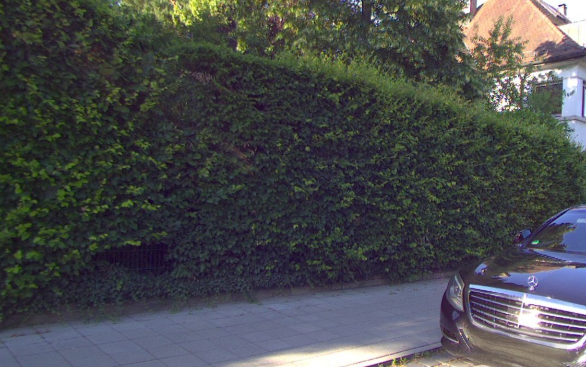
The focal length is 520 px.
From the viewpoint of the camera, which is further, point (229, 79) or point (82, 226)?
point (229, 79)

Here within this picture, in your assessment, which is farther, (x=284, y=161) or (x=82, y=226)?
(x=284, y=161)

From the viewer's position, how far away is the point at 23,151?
4.88 metres

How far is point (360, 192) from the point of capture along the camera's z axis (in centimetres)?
732

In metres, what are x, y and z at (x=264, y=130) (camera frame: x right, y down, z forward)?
(-0.33, -0.60, 6.26)

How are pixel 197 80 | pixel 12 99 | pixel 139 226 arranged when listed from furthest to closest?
pixel 197 80 > pixel 139 226 > pixel 12 99

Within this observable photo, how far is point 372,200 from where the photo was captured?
7.27 metres

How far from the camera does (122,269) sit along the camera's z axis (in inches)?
221

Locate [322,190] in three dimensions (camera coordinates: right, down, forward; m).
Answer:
(0.39, 0.09, 6.86)

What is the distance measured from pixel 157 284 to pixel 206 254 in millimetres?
622

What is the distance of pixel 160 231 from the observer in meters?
5.61

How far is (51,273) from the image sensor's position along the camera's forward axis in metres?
4.98

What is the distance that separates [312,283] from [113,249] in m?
2.70

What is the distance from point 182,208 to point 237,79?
62.5 inches

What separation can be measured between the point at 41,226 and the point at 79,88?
1.28 meters

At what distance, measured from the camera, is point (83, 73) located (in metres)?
5.10

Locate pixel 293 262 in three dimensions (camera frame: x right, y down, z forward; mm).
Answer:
(6, 1026, 6929)

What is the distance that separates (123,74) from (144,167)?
92cm

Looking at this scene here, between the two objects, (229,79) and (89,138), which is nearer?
(89,138)

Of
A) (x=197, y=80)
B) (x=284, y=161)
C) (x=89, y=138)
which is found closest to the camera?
(x=89, y=138)

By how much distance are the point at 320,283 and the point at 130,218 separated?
2.91 m

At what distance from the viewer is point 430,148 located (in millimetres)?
8057

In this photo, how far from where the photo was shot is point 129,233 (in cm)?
545
